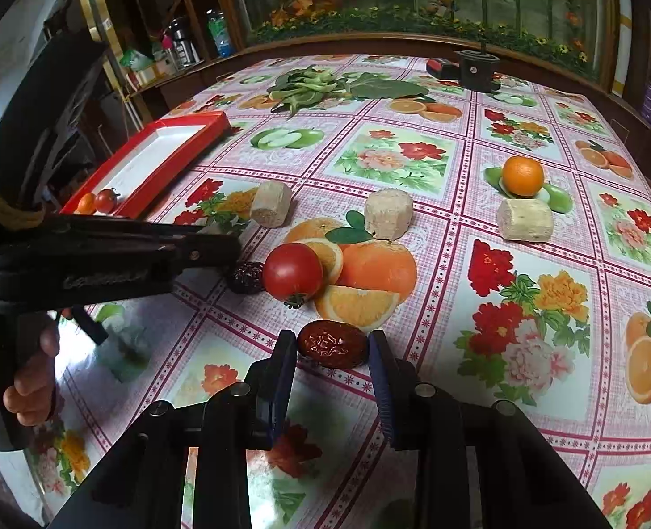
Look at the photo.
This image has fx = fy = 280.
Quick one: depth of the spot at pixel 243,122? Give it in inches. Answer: around 12.8 inches
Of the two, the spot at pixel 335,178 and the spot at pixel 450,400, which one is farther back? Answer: the spot at pixel 335,178
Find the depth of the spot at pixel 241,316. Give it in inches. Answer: around 6.0 inches
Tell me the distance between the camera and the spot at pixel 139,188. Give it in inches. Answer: around 8.4 inches
